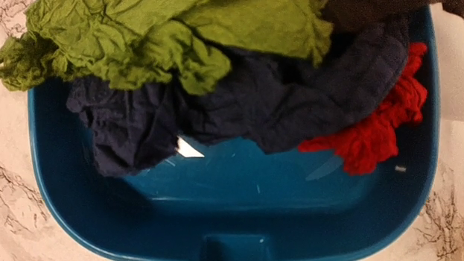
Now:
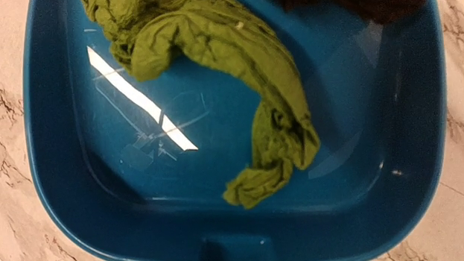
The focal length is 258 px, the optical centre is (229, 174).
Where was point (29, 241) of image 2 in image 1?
out of view
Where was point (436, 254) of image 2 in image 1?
out of view
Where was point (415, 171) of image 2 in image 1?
on the gripper
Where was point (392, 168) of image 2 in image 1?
on the gripper
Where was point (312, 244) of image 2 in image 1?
on the gripper
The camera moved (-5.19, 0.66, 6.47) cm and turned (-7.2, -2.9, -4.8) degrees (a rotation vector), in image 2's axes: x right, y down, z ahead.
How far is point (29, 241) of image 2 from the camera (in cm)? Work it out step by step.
Same point in image 1: out of view, so can't triangulate
Estimated depth ≈ 12.5 cm
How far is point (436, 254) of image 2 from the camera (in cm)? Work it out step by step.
Same point in image 1: out of view, so can't triangulate
Estimated depth ≈ 12.5 cm
